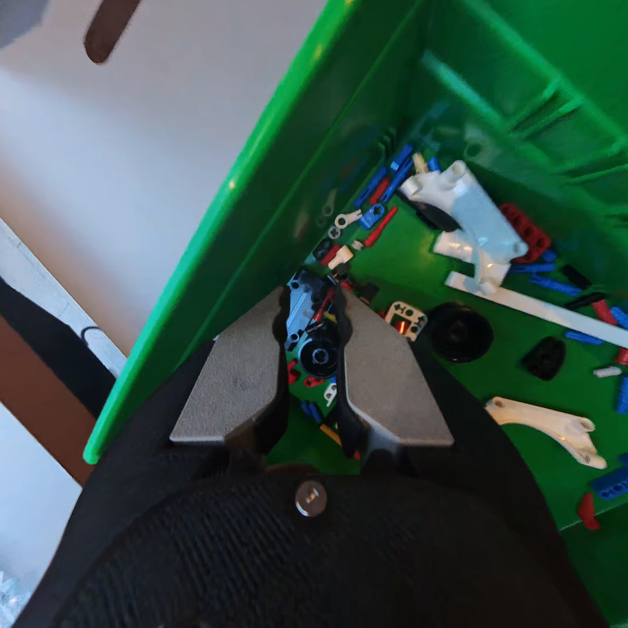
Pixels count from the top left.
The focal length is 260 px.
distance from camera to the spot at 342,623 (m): 0.037
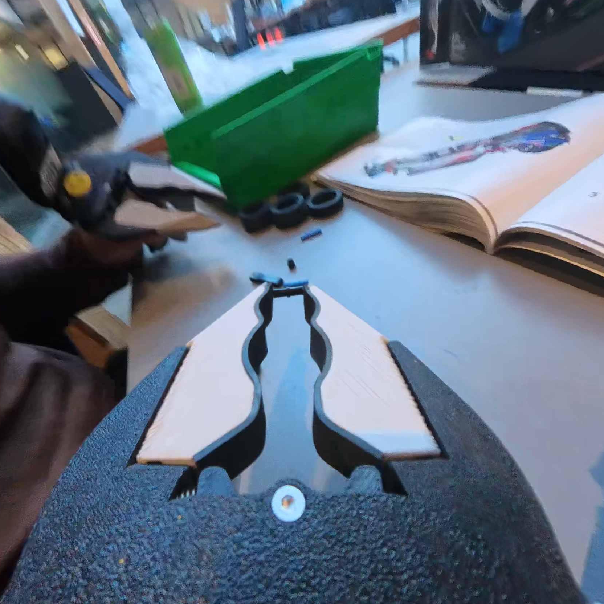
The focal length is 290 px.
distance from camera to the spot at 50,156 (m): 0.262
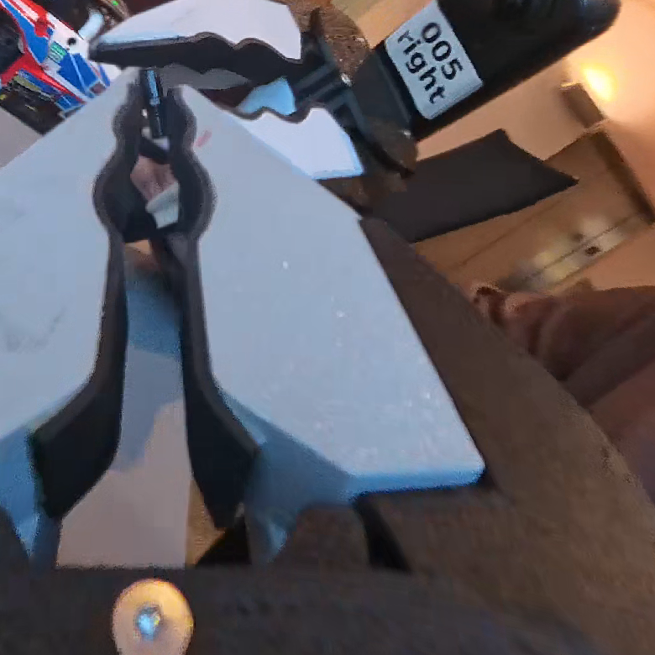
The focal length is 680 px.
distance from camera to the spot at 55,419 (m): 0.068
